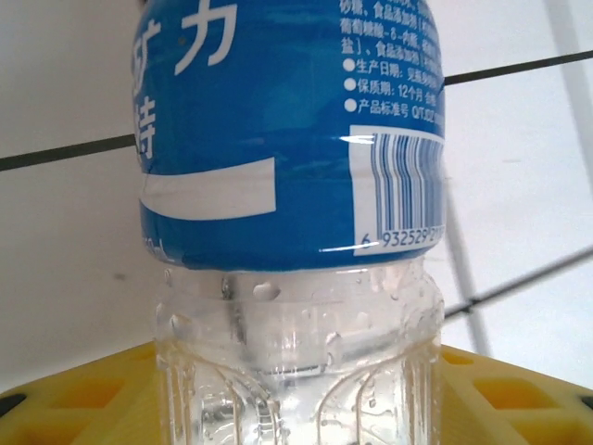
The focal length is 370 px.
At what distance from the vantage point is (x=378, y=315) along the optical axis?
0.218 ft

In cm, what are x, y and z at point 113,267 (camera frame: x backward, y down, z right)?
(-12.0, 1.4, -6.0)

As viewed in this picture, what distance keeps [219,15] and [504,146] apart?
0.521 feet

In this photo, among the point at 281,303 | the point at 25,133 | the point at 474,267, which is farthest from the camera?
the point at 474,267

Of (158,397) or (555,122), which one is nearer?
(158,397)

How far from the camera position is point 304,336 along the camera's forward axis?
62mm

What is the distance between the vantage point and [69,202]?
11.7 centimetres

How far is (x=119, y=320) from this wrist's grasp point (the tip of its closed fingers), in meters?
0.065

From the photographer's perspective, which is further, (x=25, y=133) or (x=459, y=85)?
(x=459, y=85)

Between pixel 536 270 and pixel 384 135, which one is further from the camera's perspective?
pixel 536 270

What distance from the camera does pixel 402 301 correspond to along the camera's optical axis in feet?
0.228

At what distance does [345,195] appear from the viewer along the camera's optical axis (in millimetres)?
60

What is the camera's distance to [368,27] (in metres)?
0.063

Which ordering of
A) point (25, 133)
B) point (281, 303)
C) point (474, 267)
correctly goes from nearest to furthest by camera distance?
1. point (281, 303)
2. point (25, 133)
3. point (474, 267)

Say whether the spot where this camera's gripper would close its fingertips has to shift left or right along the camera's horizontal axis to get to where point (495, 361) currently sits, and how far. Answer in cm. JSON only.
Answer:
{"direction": "right", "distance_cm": 4.1}

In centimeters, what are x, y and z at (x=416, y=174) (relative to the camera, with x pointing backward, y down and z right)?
(-6.8, -0.9, 2.2)

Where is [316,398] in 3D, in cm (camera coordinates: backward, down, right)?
(-6.3, 3.0, 0.4)

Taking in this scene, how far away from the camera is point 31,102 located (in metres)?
0.115

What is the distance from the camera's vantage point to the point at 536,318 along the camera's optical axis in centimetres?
17.3

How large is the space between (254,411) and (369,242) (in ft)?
0.115

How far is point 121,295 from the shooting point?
12.1 cm

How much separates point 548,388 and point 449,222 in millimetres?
102

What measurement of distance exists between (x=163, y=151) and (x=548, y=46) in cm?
20.7

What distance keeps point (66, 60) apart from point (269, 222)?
0.107 m

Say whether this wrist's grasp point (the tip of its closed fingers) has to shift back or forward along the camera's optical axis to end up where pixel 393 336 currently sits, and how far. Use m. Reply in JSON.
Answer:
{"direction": "back", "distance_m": 0.026}

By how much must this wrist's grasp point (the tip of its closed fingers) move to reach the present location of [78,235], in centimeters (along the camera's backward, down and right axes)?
(-2.4, -3.1, -7.2)

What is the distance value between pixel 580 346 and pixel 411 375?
0.164 m
